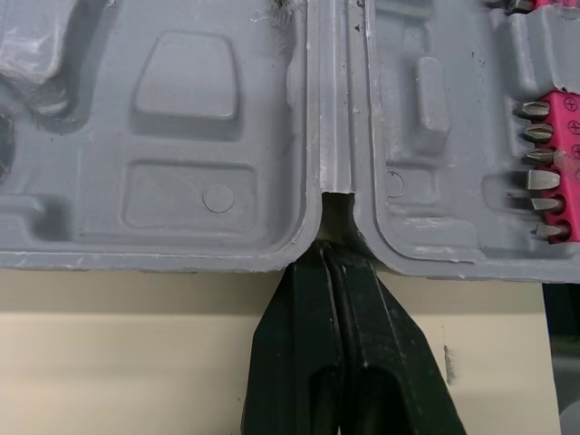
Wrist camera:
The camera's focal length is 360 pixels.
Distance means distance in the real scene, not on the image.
Query: Pixel [391, 131] and pixel [288, 55]: distance?
Result: As the crow flies, pixel [391, 131] to pixel [288, 55] is 3.6 cm.
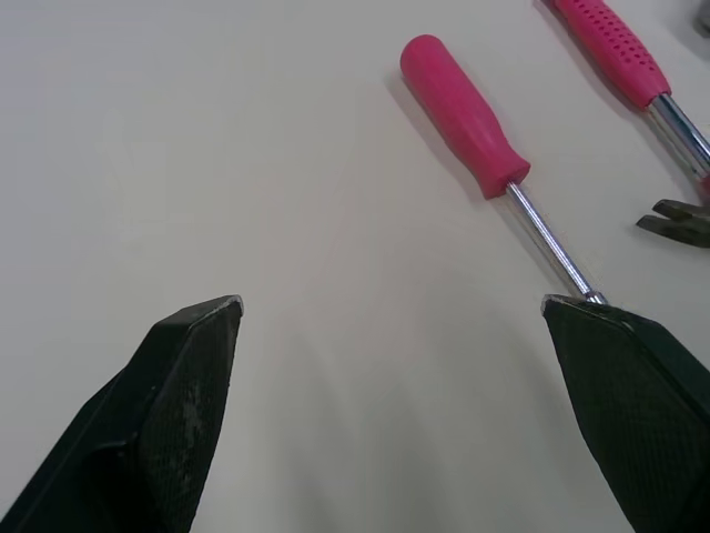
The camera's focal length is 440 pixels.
Query: Pixel [443, 86] and pixel [670, 362]: distance?
Result: As the crow flies, pixel [443, 86] to pixel [670, 362] is 16.2 cm.
